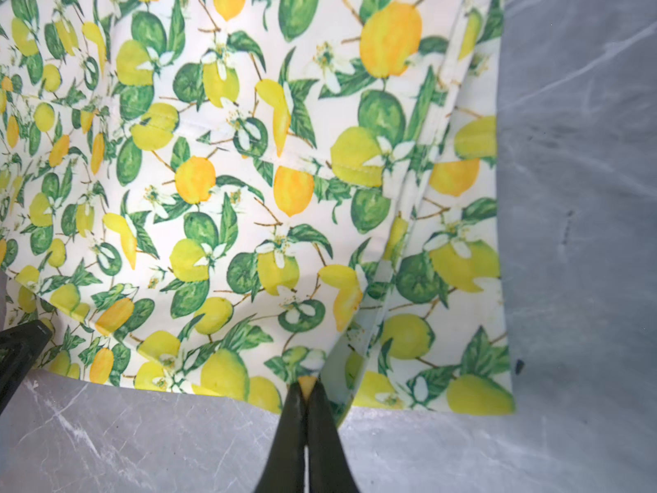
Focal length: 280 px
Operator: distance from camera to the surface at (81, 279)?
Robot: Around 16.2 cm
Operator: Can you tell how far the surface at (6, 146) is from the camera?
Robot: Around 20.8 cm
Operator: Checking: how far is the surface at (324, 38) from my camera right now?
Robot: Around 12.5 cm
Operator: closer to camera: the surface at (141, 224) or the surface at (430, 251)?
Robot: The surface at (430, 251)
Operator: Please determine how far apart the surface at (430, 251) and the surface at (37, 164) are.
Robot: Around 27.4 cm
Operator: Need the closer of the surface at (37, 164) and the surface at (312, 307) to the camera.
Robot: The surface at (312, 307)
